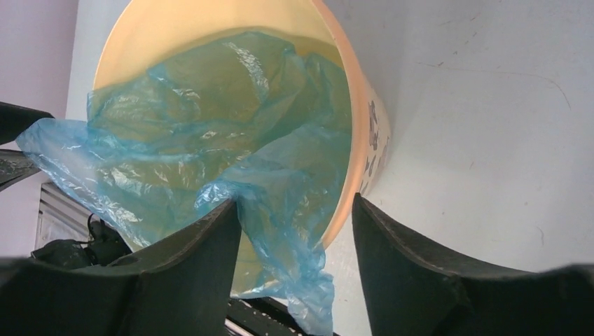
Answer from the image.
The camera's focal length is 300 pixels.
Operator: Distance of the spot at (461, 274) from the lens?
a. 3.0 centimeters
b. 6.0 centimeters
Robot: b.
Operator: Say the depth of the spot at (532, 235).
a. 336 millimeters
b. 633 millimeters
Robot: a.
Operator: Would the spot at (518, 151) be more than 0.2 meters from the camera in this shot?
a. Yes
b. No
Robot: a.
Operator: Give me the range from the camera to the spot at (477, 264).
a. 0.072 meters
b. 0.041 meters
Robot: a.
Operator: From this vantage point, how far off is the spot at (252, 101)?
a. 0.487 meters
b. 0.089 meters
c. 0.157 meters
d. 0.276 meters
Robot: d.
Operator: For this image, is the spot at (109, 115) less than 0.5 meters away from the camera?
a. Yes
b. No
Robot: a.
